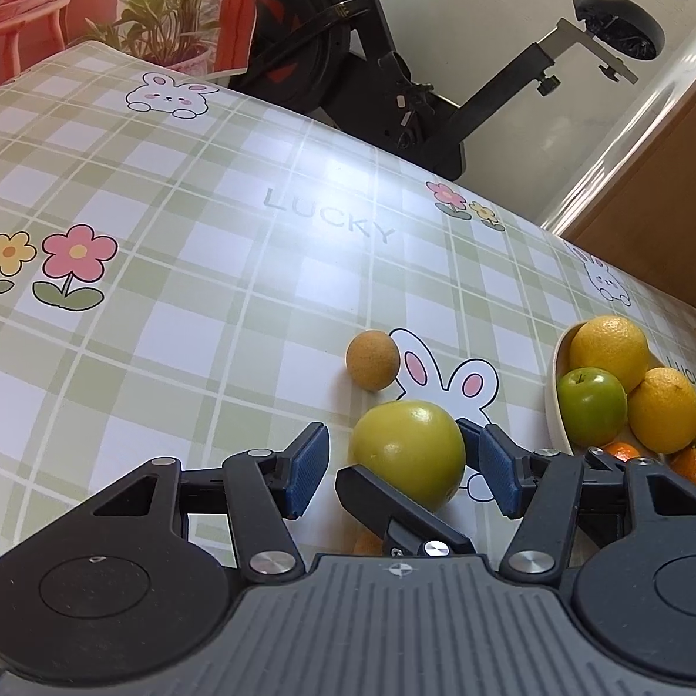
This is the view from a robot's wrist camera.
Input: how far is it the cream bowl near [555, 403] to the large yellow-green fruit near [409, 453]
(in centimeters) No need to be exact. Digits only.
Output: 12
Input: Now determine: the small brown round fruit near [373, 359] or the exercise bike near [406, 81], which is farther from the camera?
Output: exercise bike
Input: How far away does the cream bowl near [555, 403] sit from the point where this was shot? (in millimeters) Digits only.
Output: 226
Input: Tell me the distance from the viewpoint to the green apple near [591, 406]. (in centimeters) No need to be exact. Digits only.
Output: 22
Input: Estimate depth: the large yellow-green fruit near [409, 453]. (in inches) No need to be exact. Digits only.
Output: 6
